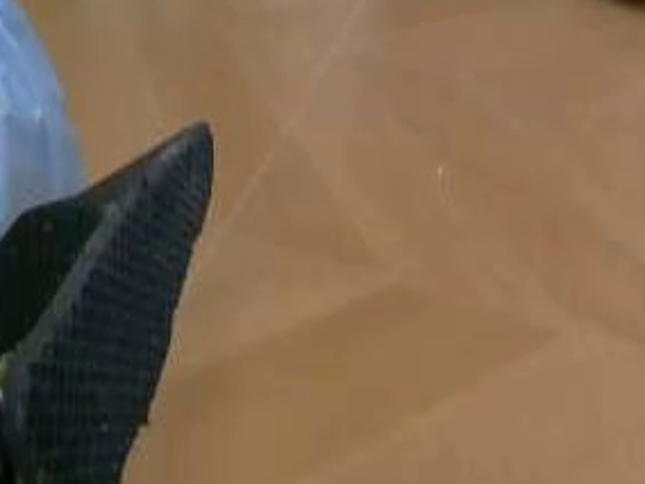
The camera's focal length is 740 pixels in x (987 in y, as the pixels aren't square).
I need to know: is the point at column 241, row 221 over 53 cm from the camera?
Yep.
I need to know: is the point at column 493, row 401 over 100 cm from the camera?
Nope.
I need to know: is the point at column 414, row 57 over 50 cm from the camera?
Yep.
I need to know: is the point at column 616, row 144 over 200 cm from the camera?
Nope.
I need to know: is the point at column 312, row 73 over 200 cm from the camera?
Nope.
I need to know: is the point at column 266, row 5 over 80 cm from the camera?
Yep.
